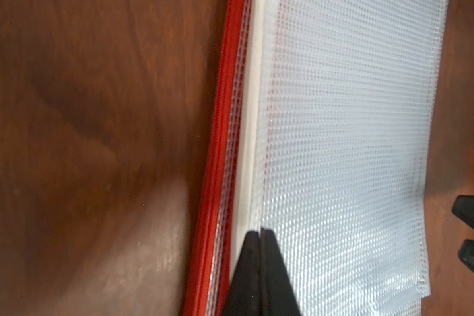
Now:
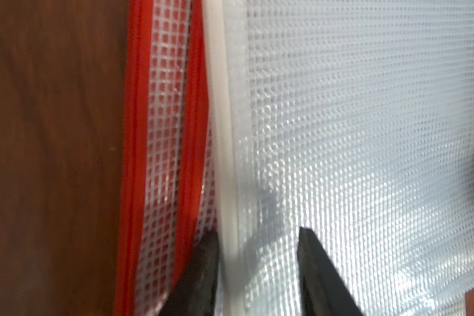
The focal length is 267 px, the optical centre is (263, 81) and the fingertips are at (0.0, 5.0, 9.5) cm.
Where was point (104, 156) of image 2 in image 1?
[192, 139]
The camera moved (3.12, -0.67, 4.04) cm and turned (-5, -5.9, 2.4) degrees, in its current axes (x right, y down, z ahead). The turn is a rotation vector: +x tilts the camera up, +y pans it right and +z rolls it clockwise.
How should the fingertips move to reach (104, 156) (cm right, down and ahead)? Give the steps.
In image 1: (192, 139)
Lens distortion: small
Corrected for the turn = (192, 139) rotated by (5, 5.9, -2.4) degrees = (224, 116)
Shift in x = 224 - 104 = 120 px
Pixels from centre = 224 - 263 = -39 px
Depth = (focal length · move right - pixels from centre · move ahead) / shift = (267 · 3.12 - (-39) · 4.04) / 120 = (833.04 - (-157.56)) / 120 = 990.6 / 120 = 8.3 cm
Right of the camera = (x - centre x) · depth / focal length = (104 - 263) · 8.3 / 267 = -4.9 cm
Down from the camera = (y - centre y) · depth / focal length = (156 - 81) · 8.3 / 267 = 2.3 cm
From the fingertips = (right, down, depth) - fingertips = (-4.9, 2.3, 8.3) - (0.0, 5.0, 9.5) = (-4.9, -2.7, -1.2) cm
Between the fingers? no
